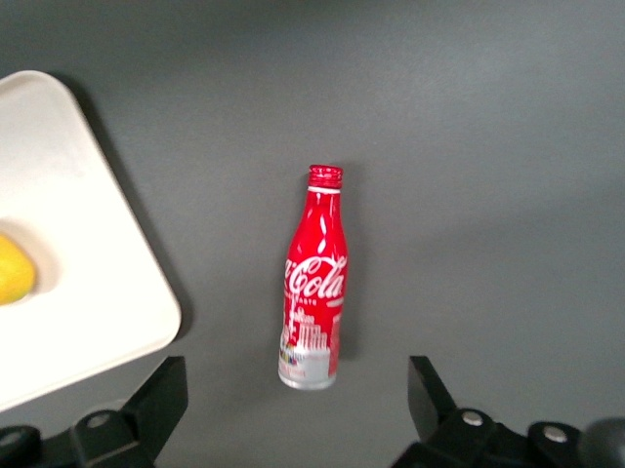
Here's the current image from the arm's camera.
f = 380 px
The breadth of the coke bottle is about 51 mm.
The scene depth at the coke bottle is 299 mm.
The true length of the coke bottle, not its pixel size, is 187 mm.
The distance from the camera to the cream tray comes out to 345 mm.
